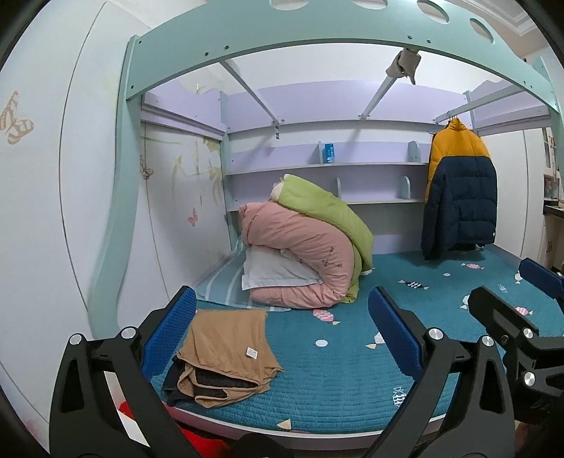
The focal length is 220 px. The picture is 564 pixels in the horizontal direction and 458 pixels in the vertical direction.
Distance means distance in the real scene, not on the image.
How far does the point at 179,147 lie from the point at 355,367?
1074 millimetres

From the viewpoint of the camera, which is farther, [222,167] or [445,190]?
[222,167]

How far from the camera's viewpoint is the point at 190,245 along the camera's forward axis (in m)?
0.96

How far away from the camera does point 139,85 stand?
17.08 inches

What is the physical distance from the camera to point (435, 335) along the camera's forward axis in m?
0.07

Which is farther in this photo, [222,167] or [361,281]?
[222,167]

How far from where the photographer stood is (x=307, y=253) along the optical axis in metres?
0.85

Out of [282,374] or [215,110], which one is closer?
[282,374]

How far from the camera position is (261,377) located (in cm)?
45.1

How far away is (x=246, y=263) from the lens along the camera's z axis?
3.093ft

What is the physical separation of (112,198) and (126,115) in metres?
0.26

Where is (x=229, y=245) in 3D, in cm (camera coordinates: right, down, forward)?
(-35.9, 10.8, 140.3)

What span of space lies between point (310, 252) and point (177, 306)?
30.39 inches

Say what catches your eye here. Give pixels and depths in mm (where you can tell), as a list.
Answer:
- wardrobe (42,211)
- pink duvet (339,259): 828 mm
- folded tan garment (227,356): 467 mm
- teal quilted cover (352,370): 512 mm
- white pillow (275,271): 871 mm
- green duvet (327,211): 924 mm

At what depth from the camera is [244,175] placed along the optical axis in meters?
1.35

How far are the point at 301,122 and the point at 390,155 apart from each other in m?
0.59

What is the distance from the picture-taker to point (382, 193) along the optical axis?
1230 mm

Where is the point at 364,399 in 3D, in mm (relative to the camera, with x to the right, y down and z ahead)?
(204, 431, 399)
